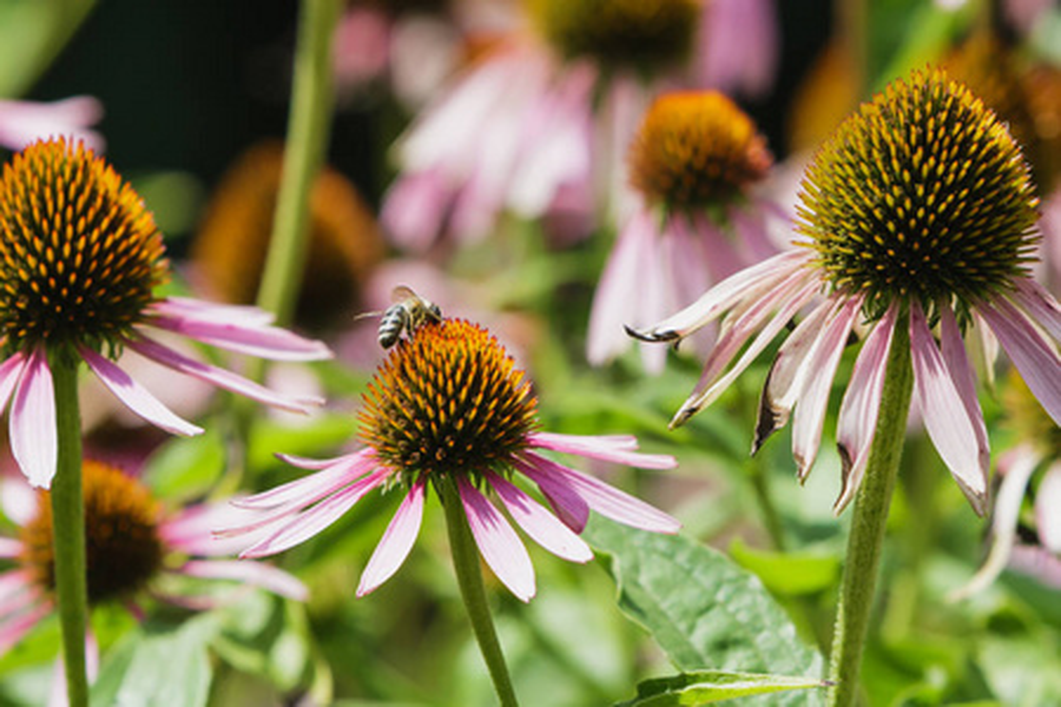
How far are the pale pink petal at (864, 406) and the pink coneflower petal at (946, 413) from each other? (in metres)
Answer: 0.013 m
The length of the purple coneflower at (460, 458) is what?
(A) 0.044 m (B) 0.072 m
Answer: (B) 0.072 m
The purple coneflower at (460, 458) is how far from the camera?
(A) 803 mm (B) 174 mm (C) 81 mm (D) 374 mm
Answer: (D) 374 mm
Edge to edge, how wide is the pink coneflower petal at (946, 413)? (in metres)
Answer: 0.008 m
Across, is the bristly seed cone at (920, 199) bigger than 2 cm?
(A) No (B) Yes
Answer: (B) Yes
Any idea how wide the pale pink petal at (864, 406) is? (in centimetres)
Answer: 0.6 cm
